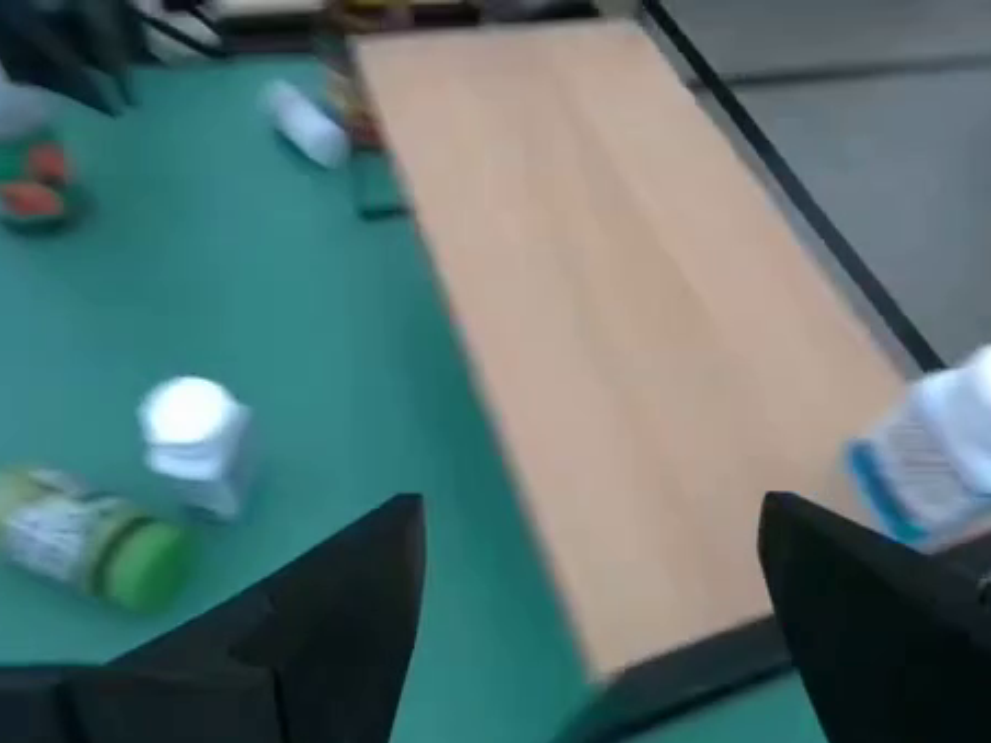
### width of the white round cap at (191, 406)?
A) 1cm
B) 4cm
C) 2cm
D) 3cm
B

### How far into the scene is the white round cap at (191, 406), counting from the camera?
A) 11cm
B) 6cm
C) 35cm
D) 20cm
C

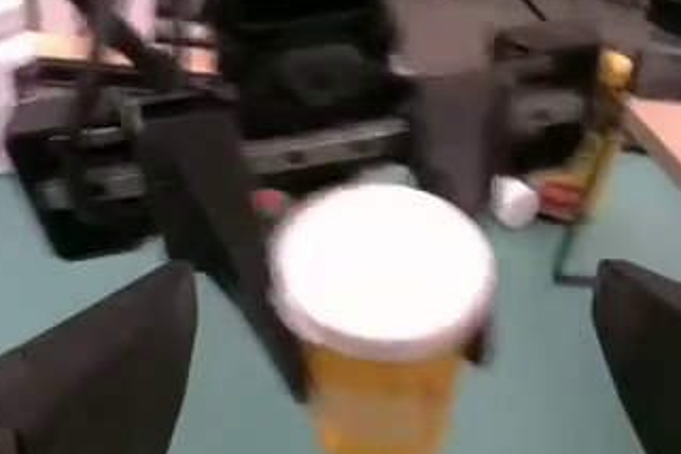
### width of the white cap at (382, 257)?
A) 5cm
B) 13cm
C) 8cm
A

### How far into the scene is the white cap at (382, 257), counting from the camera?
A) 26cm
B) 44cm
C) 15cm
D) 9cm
C

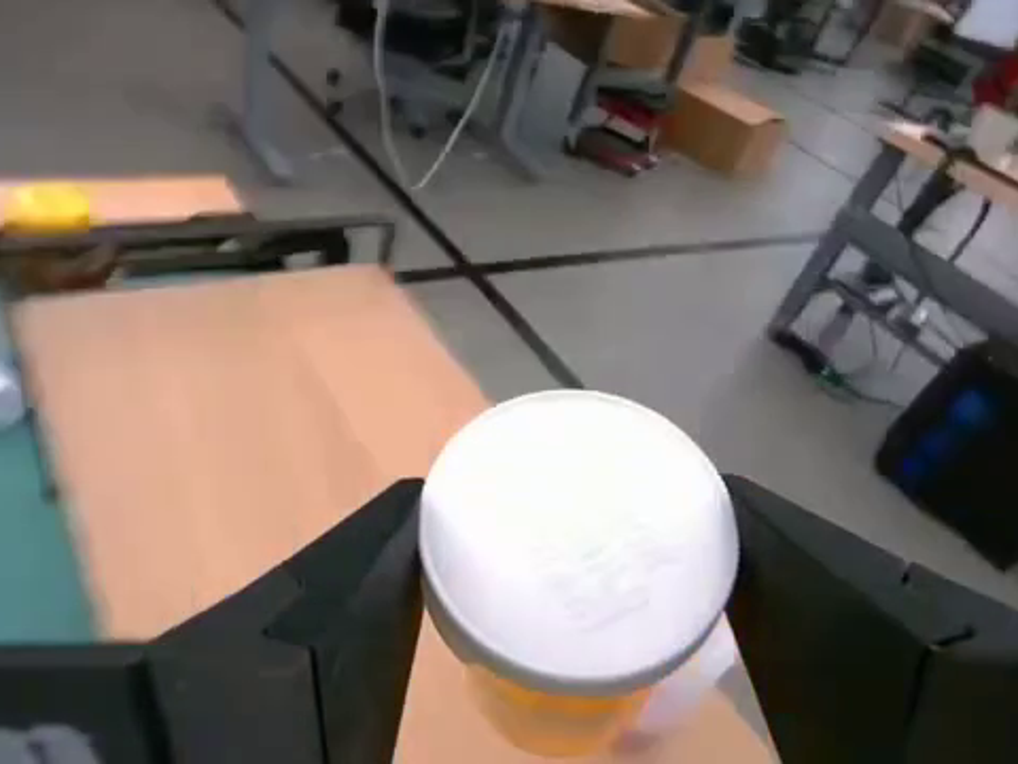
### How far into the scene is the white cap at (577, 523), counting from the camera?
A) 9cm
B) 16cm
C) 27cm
A

